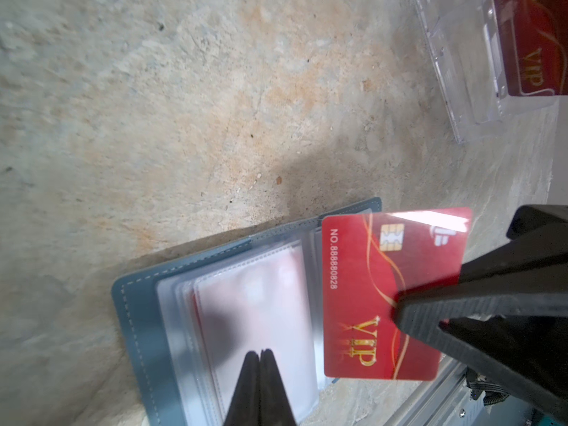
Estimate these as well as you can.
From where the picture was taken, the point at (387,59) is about 0.172 meters away.
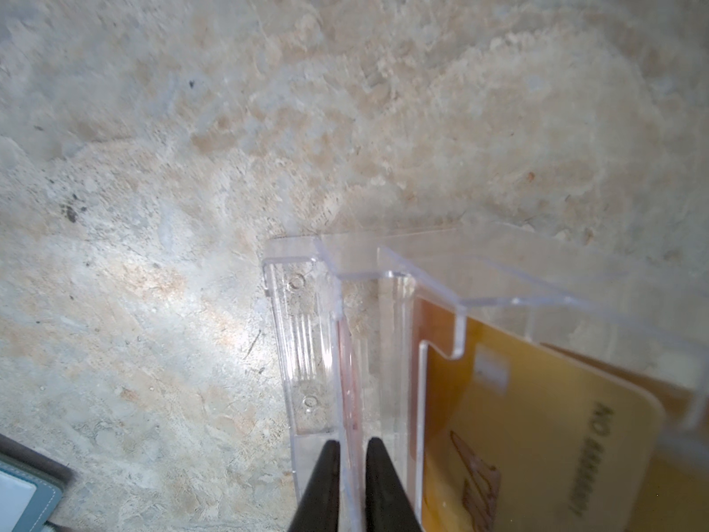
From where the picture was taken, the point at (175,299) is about 0.133 meters away.
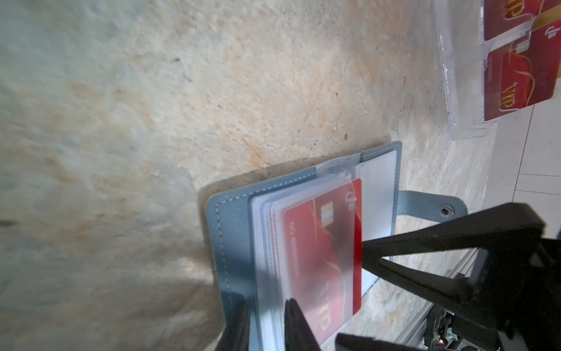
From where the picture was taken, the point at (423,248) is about 0.115 meters away.
